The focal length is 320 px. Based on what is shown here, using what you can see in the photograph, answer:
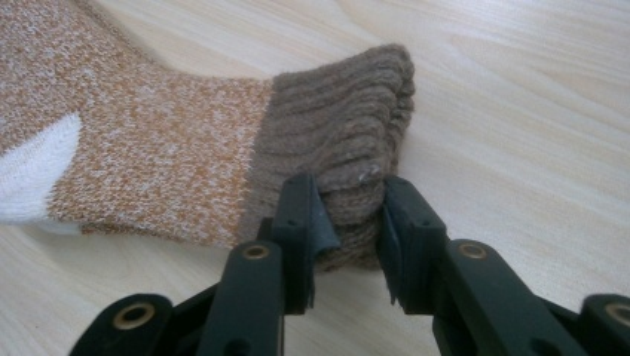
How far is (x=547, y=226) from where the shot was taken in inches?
5.34

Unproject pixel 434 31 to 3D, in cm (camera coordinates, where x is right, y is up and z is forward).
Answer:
(6.5, 7.9, 17.4)

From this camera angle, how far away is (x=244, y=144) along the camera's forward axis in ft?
0.462

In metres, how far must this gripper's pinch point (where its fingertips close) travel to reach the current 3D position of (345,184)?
0.021

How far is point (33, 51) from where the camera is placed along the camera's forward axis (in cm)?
17.7

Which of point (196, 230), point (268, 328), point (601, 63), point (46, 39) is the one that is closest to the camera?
point (268, 328)

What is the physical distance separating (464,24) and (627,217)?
0.117 meters

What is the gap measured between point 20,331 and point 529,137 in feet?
0.858

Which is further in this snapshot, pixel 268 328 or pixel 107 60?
pixel 107 60

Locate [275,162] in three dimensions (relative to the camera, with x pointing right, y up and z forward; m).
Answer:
(-0.015, 0.006, 0.127)

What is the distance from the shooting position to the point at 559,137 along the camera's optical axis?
0.147 meters

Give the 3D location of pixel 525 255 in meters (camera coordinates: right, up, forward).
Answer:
(0.088, -0.033, 0.133)

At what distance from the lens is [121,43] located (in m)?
0.183

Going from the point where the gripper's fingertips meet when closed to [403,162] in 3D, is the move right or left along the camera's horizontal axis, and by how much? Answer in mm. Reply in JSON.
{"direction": "right", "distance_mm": 34}

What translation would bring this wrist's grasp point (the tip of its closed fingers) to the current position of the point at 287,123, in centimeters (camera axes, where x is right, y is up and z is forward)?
(-2.0, 2.9, 2.2)

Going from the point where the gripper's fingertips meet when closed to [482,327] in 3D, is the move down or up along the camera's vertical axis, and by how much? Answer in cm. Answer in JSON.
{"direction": "down", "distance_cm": 1.7}

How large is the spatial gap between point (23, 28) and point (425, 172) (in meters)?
0.233

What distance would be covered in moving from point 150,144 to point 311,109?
7.7 centimetres

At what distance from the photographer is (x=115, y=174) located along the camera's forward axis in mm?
142

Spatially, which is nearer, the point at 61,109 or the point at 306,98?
the point at 306,98

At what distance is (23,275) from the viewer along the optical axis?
6.56 inches

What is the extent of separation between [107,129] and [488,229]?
0.183 metres

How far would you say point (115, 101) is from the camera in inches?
6.45

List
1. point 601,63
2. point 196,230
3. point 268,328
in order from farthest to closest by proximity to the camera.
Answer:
point 601,63 → point 196,230 → point 268,328

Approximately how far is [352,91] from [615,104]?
0.128 m

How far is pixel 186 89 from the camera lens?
16.4cm

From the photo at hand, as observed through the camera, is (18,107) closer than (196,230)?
No
